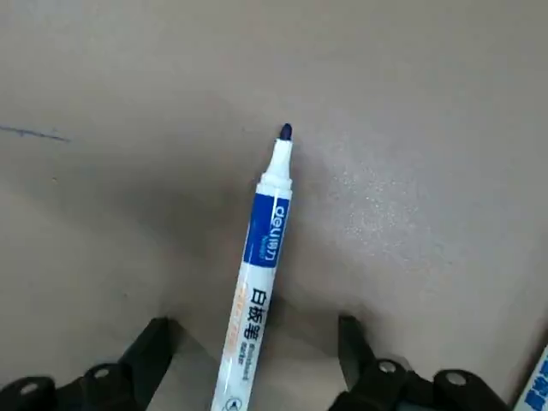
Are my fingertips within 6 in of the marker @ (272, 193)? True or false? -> true
